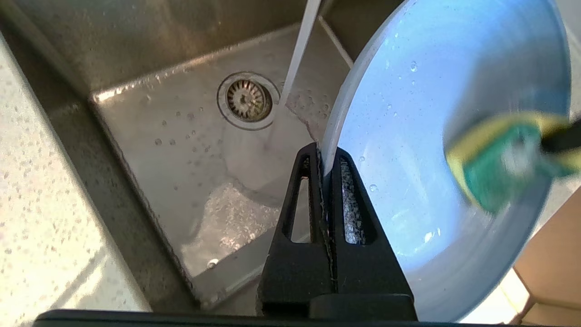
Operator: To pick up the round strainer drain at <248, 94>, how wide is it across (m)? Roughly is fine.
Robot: roughly 0.10 m
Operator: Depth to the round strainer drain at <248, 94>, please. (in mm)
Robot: roughly 550 mm
